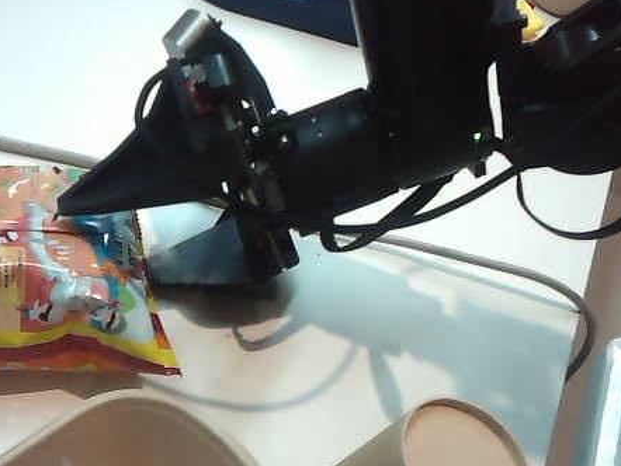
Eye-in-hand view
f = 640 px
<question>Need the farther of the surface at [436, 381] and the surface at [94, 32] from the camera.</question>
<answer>The surface at [94, 32], by depth.</answer>
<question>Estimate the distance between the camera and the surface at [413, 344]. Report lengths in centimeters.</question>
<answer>Its depth is about 40.1 cm.</answer>
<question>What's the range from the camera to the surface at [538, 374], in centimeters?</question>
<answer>I'd estimate 42.1 cm.</answer>
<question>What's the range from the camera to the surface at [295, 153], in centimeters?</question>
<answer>About 29.6 cm from the camera.</answer>
